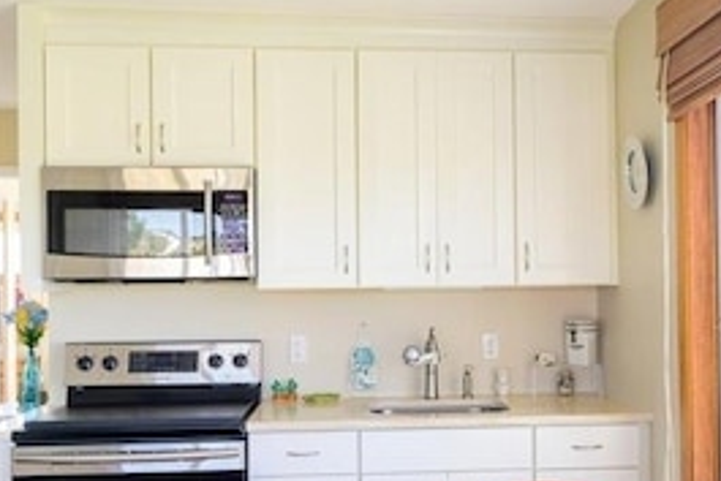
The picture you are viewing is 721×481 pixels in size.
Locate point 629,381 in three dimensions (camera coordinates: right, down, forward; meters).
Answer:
(1.01, 0.53, 3.24)

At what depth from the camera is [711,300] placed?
268cm

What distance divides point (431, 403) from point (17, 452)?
1.46m

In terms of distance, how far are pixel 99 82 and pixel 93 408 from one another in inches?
47.8

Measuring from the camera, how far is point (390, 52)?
344 centimetres

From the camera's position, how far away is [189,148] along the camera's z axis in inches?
133

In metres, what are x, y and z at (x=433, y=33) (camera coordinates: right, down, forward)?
(0.29, -0.79, 3.43)

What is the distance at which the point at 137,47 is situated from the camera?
340 cm

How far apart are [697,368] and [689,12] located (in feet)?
3.55

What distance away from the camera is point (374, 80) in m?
3.42

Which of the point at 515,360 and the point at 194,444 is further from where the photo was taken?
the point at 515,360

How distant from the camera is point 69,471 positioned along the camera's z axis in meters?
2.92

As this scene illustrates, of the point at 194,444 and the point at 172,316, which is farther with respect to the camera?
the point at 172,316

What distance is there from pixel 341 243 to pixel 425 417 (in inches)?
29.2

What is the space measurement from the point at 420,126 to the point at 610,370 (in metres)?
1.23

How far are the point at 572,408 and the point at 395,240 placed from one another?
913 millimetres

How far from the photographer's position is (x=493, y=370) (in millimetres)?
3634

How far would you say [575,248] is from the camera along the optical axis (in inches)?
134

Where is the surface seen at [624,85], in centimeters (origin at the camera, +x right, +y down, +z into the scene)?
(101, -59, 334)

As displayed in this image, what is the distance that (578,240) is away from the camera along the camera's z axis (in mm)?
3404
